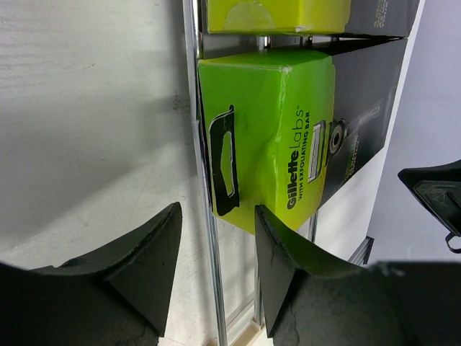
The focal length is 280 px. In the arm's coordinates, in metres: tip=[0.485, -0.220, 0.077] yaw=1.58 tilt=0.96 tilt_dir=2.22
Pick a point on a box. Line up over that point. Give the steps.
Box: pixel (297, 118)
Going straight down, the gripper lands at: (154, 180)
Offset right in the image ≈ 0.031 m
Offset up in the image ≈ 0.046 m
Image right, in the arm's axes = (cos(yaw), sin(yaw)) = (cos(1.58), sin(1.58)) = (-0.009, 1.000)
Image up, in the arm's axes = (-sin(yaw), cos(yaw)) = (-1.000, -0.009)
Move = offset right × image right + offset up × image up = 0.031 × (-0.009, 1.000) + 0.046 × (-1.000, -0.009) = (-0.046, 0.031) m
New position = tip + move = (0.485, -0.220) + (-0.046, 0.031) = (0.439, -0.189) m
Distance to move = √((-0.046)² + 0.031²) = 0.055 m
Lined up before the move (within 0.02 m)? 0.055 ≥ 0.02, so no
